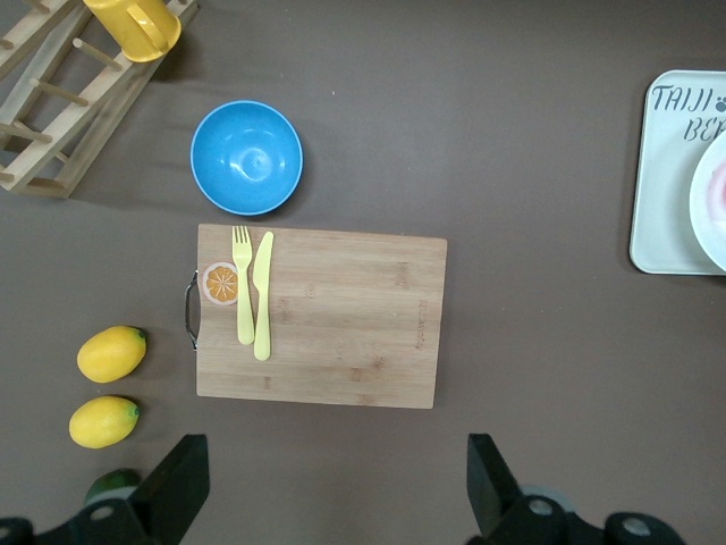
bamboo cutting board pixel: (342, 329)
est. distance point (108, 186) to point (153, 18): 224 mm
